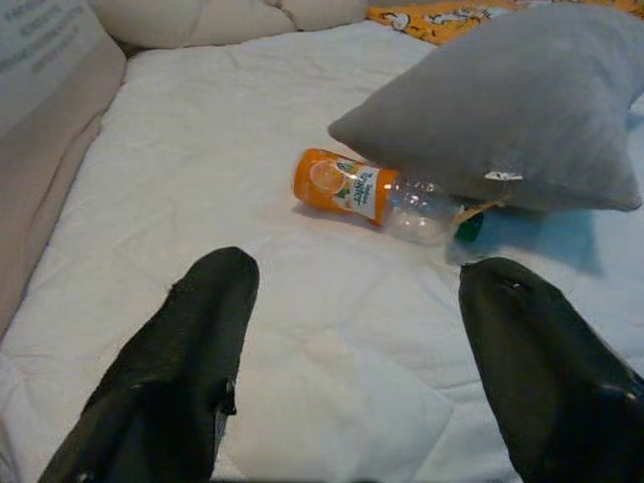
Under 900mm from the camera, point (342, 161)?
Yes.
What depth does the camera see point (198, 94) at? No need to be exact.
73cm.
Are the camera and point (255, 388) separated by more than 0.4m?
No.
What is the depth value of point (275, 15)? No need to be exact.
103cm.
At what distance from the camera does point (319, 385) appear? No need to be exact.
27cm.
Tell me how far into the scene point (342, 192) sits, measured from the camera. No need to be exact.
38cm.
